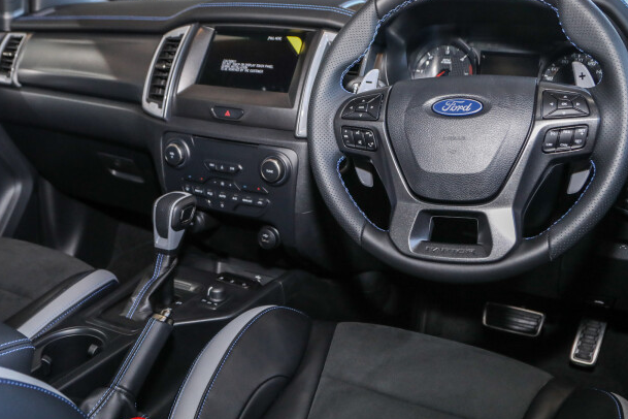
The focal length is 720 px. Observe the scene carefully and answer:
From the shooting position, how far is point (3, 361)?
106 cm

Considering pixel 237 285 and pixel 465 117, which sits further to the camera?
pixel 237 285

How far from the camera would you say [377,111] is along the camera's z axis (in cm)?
132

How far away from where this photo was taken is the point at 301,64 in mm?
1703

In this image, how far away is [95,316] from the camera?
5.91 ft

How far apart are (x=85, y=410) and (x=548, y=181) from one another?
3.11ft

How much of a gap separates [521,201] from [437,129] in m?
0.18

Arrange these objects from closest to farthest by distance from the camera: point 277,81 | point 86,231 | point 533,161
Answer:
1. point 533,161
2. point 277,81
3. point 86,231

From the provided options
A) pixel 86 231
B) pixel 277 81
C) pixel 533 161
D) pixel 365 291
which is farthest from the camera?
pixel 86 231

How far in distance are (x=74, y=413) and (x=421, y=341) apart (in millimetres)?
1011

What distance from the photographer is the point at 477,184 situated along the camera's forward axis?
123 cm

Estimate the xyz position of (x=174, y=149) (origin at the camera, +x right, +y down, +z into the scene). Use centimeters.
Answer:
(-37, -16, 187)

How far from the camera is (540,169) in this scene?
1.23m

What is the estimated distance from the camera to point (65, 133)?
2.30 metres

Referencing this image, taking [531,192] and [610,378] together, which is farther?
[610,378]

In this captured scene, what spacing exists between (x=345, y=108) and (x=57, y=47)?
1.28 meters

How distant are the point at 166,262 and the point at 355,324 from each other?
1.75ft

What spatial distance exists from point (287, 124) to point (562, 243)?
2.38 ft

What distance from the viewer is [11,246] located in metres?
2.08

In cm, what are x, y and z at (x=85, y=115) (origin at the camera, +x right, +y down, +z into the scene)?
(-70, -29, 214)

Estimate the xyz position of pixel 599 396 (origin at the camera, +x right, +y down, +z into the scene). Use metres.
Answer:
(0.47, 0.31, 1.23)

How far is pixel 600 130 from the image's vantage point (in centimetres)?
120

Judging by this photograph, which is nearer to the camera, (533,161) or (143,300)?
(533,161)
